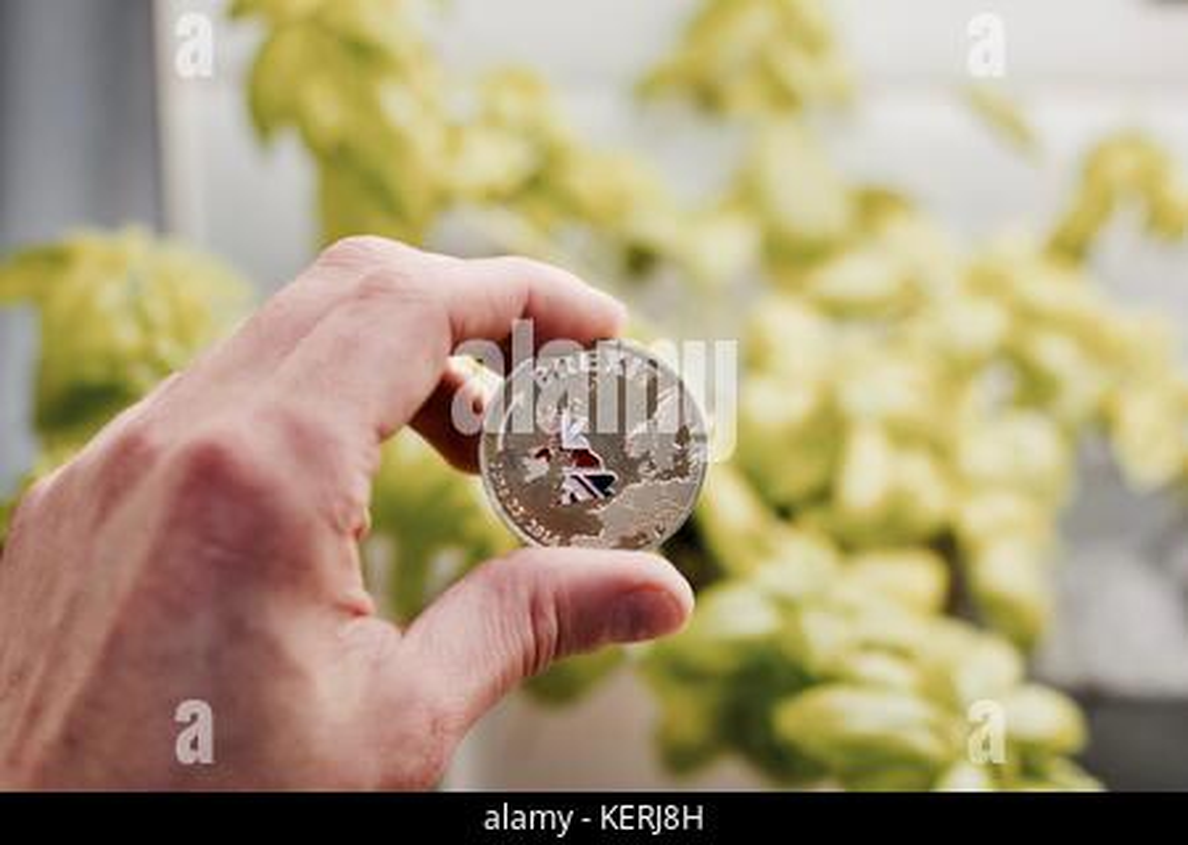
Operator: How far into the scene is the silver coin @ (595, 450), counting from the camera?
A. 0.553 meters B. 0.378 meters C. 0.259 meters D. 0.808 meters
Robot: B
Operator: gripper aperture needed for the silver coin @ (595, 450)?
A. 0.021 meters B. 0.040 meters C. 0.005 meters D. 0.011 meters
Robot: B
